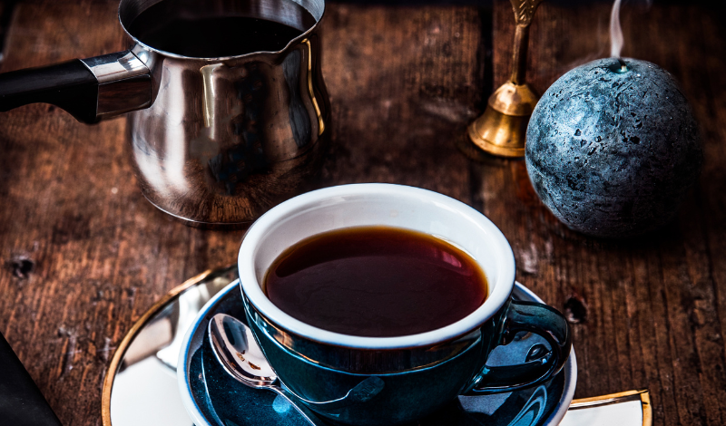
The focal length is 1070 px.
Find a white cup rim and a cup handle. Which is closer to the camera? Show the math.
White cup rim: pixel (354, 341), depth ≈ 33.3 cm
Cup handle: pixel (529, 369), depth ≈ 37.1 cm
Compare the depths: 33.3 < 37.1
Closer: white cup rim
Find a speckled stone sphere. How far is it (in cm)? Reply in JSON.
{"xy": [613, 149], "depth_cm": 45.6}
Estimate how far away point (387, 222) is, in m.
0.400
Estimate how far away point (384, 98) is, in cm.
60.0
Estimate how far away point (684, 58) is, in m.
0.628
